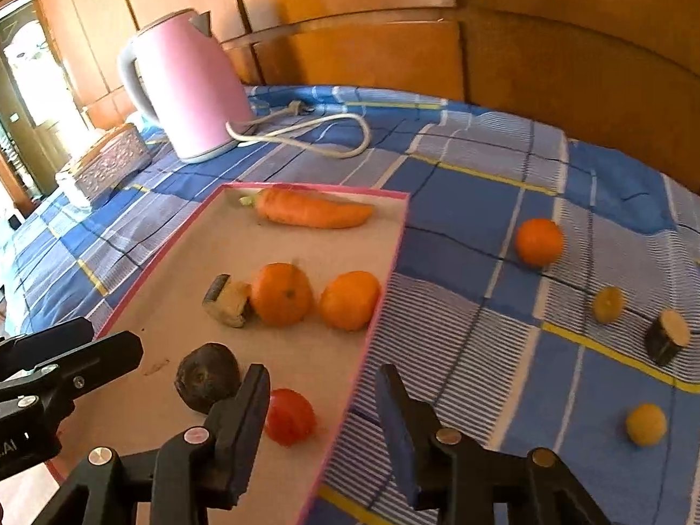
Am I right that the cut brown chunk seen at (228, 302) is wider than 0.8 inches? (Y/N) Y
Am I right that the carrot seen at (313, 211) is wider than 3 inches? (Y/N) N
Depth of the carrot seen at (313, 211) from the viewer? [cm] around 27.5 centimeters
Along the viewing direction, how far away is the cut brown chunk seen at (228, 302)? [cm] around 21.5 centimeters
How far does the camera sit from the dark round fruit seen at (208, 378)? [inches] around 7.1 inches
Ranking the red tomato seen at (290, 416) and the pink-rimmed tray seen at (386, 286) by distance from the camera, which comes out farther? the pink-rimmed tray
